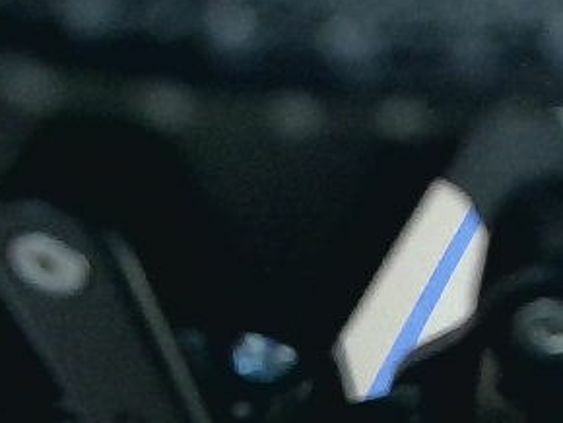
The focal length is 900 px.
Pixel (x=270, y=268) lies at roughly 7 cm from the camera.
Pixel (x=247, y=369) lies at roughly 8 cm from the camera.
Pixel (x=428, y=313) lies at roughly 49 cm from the camera.
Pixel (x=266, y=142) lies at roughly 6 cm from the camera.
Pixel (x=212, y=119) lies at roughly 6 cm from the camera.
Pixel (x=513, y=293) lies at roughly 6 cm from the camera.
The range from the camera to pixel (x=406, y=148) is 6 cm.
